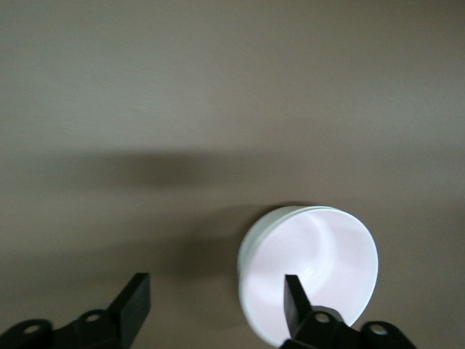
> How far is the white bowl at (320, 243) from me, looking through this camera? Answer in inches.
About 10.3 in.
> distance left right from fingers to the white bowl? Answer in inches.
About 3.5 in to the right.
